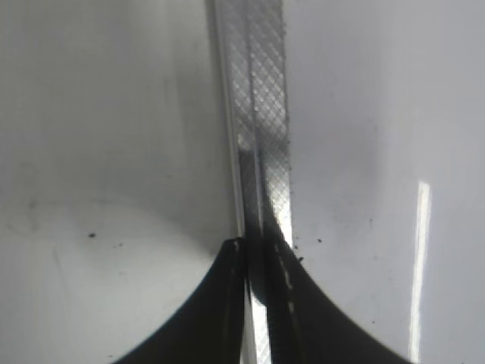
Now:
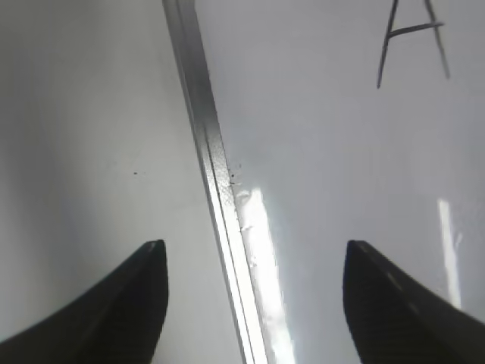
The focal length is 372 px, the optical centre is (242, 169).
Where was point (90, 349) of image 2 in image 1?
on the gripper
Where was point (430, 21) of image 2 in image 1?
out of view
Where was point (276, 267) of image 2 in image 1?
out of view
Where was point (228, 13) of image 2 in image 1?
out of view
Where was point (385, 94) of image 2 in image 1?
out of view
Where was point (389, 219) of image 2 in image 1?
out of view
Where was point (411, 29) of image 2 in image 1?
out of view
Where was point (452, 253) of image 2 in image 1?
out of view
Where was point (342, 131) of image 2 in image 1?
out of view
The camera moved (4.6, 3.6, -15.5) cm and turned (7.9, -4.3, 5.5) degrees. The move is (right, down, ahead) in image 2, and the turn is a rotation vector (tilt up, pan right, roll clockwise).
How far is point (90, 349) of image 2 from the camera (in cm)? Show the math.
Match in image 1: it moves with the camera, so can't triangulate
Estimated depth ≈ 6.6 cm
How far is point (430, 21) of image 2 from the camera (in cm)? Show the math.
Match in image 1: out of view, so can't triangulate
Estimated depth ≈ 29.1 cm
